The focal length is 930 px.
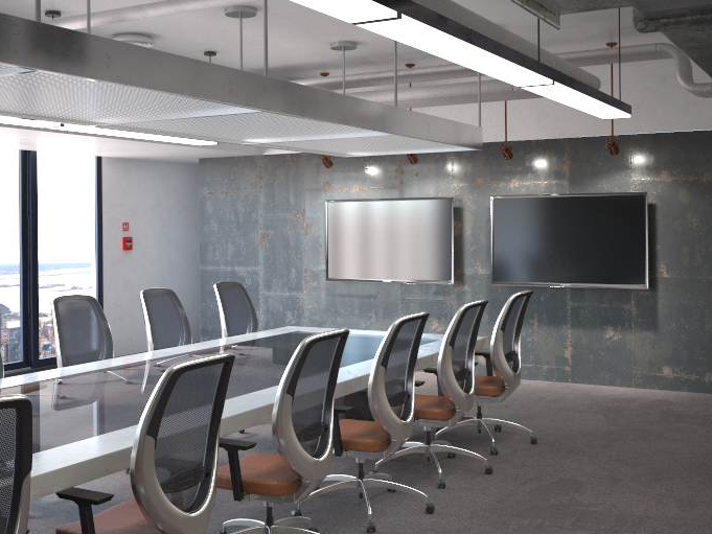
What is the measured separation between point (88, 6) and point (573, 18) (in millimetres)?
3987

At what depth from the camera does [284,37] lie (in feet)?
27.0

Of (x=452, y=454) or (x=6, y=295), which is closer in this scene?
(x=452, y=454)

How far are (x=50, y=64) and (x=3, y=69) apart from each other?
215 mm

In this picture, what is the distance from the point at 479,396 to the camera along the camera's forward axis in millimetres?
7041

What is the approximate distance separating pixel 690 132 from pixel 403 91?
2.87m

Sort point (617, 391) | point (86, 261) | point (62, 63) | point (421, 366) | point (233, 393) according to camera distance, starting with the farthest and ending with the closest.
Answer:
point (86, 261), point (617, 391), point (421, 366), point (233, 393), point (62, 63)

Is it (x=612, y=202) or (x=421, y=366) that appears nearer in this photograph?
(x=421, y=366)

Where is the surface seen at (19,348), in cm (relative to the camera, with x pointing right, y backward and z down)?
(-386, -1061, 93)

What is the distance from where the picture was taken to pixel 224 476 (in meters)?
4.47

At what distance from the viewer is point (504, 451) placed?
681 cm

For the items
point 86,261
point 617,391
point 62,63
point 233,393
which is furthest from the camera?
point 86,261

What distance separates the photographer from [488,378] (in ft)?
23.7

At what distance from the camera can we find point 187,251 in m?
13.1

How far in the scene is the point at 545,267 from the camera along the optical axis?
9.64 meters

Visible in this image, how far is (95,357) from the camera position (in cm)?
676

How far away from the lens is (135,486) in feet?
11.4

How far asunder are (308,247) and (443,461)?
5009mm

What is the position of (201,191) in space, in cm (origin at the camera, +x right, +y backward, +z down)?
(-200, -1190, -97)

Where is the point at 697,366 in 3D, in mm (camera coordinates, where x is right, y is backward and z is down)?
(3305, -9089, 957)

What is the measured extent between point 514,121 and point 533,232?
121 centimetres

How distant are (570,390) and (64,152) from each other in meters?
6.22
